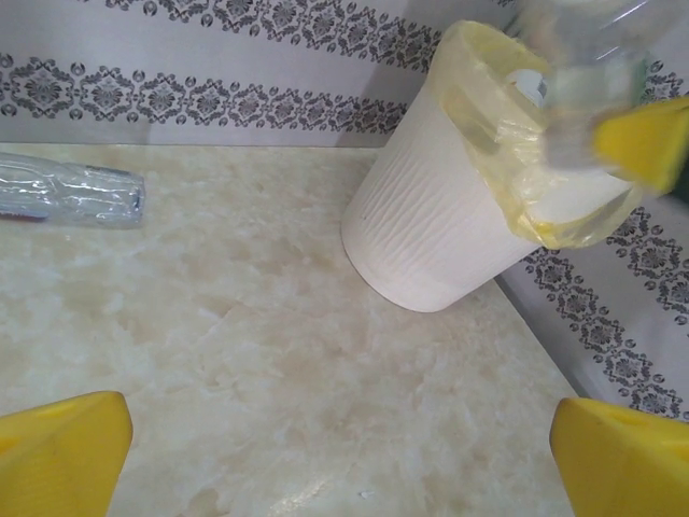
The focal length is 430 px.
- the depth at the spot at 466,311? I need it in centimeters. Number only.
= 66.2
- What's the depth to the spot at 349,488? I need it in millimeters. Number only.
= 412
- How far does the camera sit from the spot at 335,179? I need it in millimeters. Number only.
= 702
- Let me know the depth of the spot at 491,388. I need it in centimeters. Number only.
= 59.0
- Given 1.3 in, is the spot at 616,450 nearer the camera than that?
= No
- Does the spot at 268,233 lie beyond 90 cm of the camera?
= No
